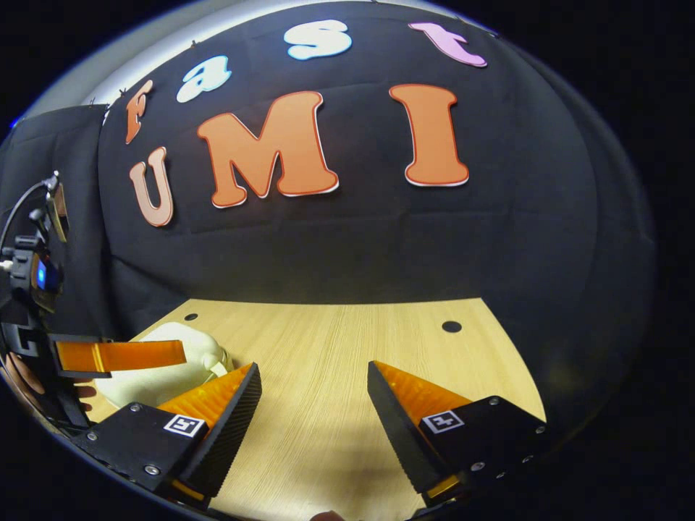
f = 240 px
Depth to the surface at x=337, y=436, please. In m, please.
0.276 m

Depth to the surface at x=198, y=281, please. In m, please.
0.728 m

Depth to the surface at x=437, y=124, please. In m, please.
0.429 m

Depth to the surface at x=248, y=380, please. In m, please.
0.117 m

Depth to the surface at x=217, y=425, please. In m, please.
0.063 m

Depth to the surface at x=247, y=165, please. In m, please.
0.509 m

